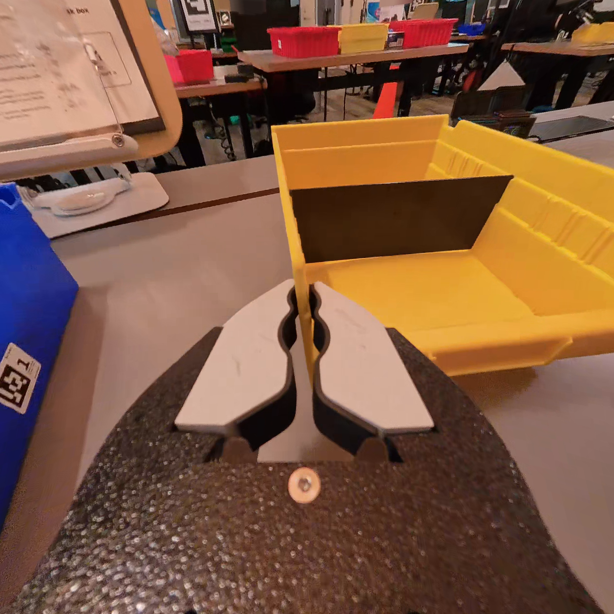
camera to the blue bin @ (25, 331) distance pls
I need it in cm.
Answer:
Around 19.2 centimetres.
camera to the black divider @ (393, 220) distance pls
I need it in cm.
Answer:
Around 24.3 centimetres.
camera to the yellow plastic bin @ (467, 291) distance pls
I need it in cm.
Answer:
Around 23.6 centimetres.
camera to the paper sheet @ (62, 78) distance pls
I need it in cm.
Answer:
Around 26.4 centimetres.
camera to the point at (252, 270) distance pls
I need it in cm.
Answer:
Around 29.0 centimetres.
camera to the point at (396, 273) distance pls
I need it in cm.
Answer:
Around 25.4 centimetres.
Find out if the point at (394, 27) is farther than 300 centimetres from the camera
Return a boolean.
Answer:
False
Find which of the point at (498, 193) and the point at (225, 89) lies farther from the camera.
Answer:
The point at (225, 89).
